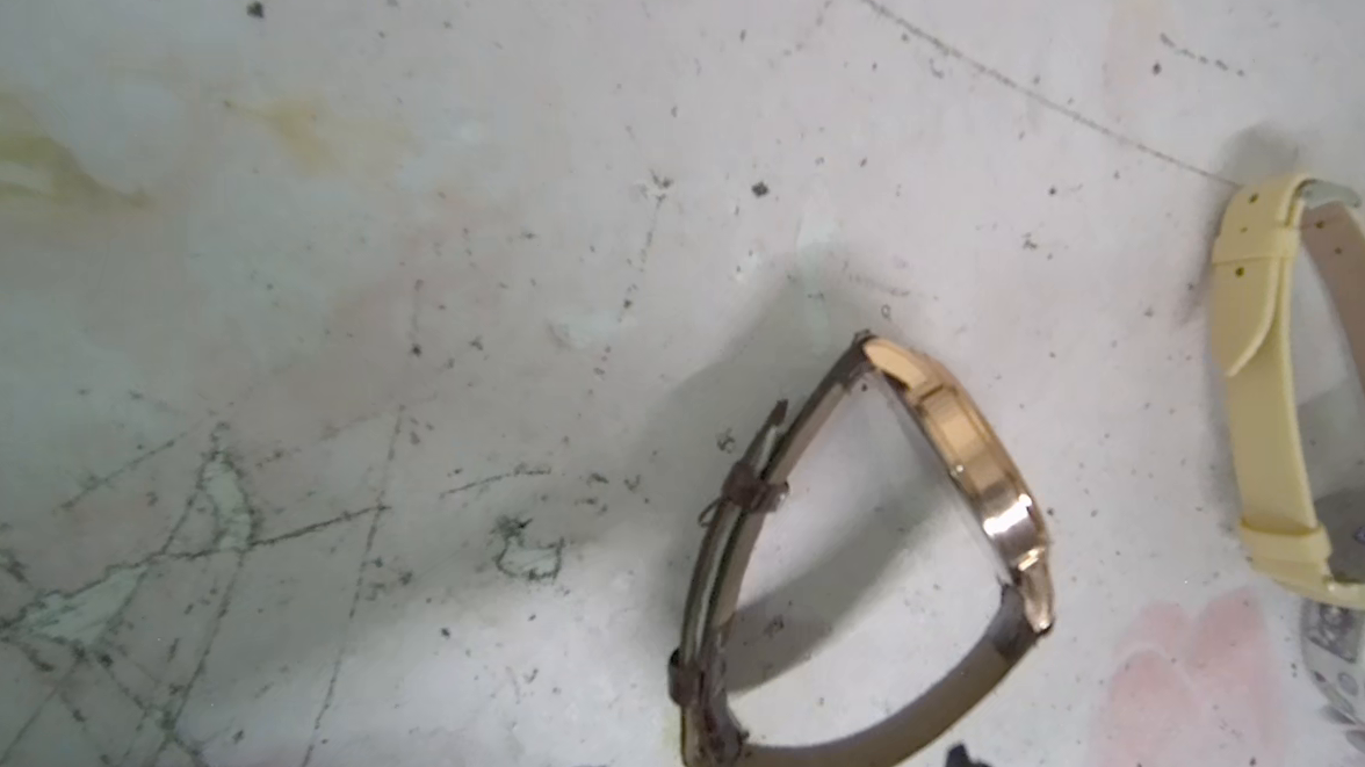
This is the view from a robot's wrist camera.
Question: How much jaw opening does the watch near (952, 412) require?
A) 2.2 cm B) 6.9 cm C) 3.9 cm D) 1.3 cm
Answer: B

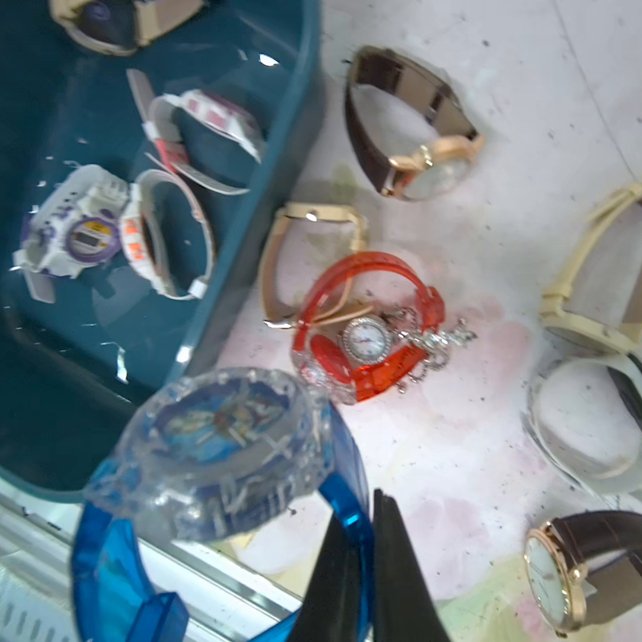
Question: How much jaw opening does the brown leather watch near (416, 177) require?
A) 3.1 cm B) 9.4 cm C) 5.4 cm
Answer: C

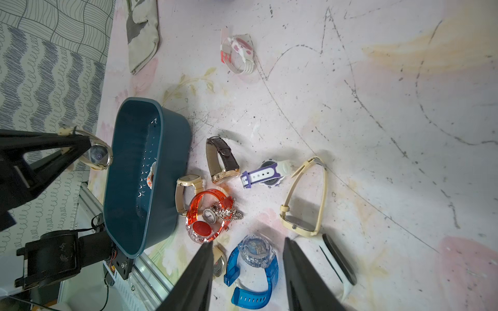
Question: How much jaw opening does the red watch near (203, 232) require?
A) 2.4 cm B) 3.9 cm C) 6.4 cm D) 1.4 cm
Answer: C

